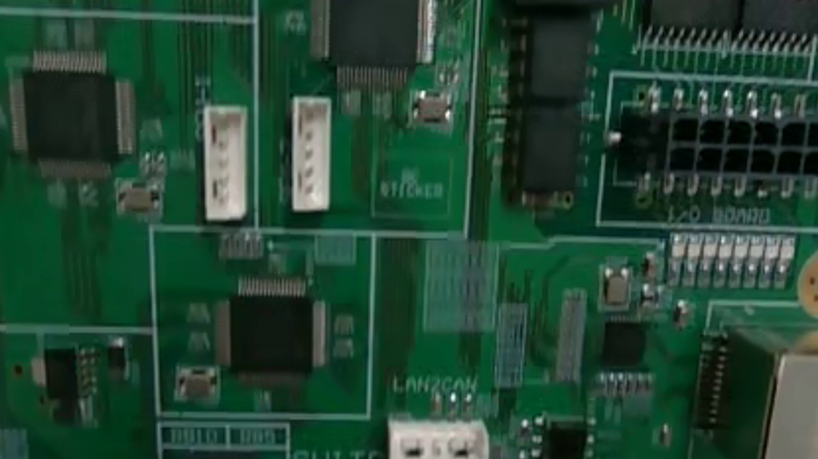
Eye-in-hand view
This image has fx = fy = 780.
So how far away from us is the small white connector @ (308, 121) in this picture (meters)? The camera is 0.087 meters from the small white connector @ (308, 121).
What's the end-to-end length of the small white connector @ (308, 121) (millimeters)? 13 millimeters end to end.
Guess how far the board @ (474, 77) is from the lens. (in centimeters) The camera is 8.9 centimeters from the board @ (474, 77).
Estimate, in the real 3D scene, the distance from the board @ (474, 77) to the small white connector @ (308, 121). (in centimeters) 2.0 centimeters
